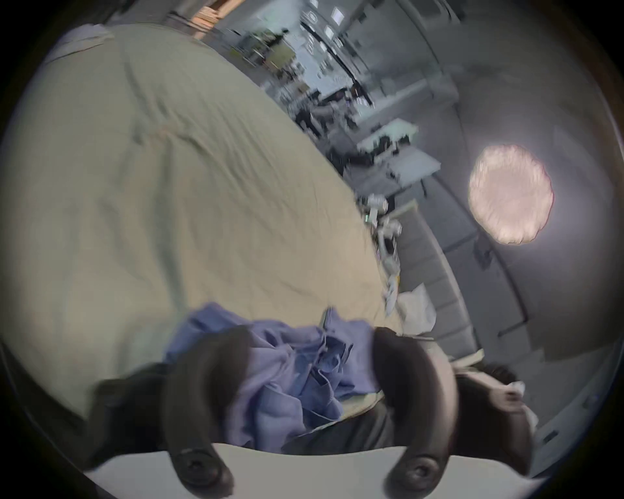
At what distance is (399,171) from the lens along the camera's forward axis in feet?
9.594

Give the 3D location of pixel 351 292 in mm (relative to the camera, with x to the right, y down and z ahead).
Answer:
(98, 106, 445)

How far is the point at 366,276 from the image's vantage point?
61.3cm

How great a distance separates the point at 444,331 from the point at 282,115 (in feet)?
4.581

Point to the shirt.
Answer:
(298, 368)

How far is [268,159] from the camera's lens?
383mm

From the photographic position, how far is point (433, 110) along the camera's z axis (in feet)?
13.238

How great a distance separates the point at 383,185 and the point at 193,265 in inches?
134.54

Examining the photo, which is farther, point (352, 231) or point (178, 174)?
point (352, 231)

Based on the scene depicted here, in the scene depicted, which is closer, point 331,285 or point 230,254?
point 230,254

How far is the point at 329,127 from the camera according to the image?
11.704 ft

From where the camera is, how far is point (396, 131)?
3.232m

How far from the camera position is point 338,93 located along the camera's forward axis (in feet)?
10.246

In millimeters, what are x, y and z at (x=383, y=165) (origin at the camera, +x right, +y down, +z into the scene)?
(1098, -1307, 2531)

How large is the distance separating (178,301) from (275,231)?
0.190 m

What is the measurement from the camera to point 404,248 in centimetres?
118.2

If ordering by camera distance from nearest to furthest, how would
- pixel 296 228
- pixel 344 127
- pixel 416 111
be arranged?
pixel 296 228
pixel 344 127
pixel 416 111

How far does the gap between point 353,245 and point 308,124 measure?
3.629 metres
